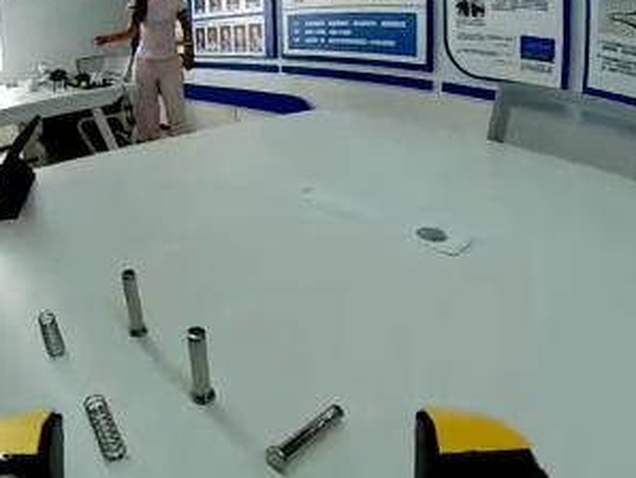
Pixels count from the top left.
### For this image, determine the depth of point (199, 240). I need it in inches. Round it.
20 inches.

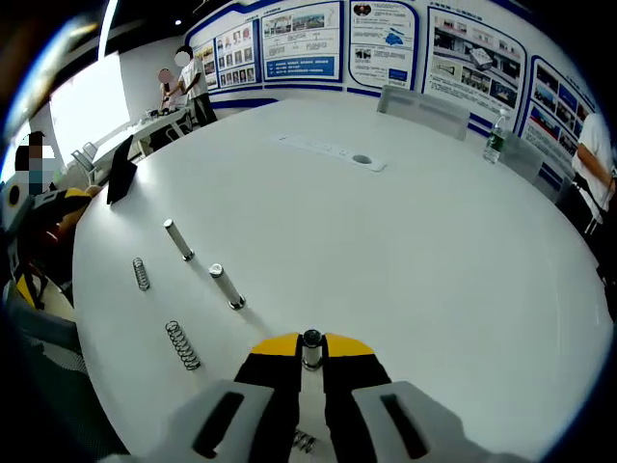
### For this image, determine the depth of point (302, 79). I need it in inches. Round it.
74 inches.

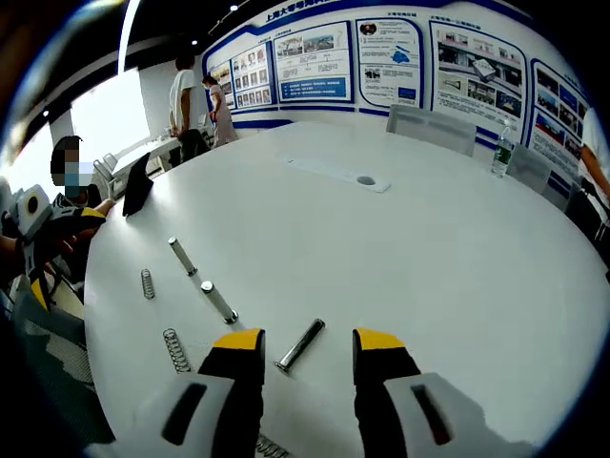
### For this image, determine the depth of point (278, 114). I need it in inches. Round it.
102 inches.

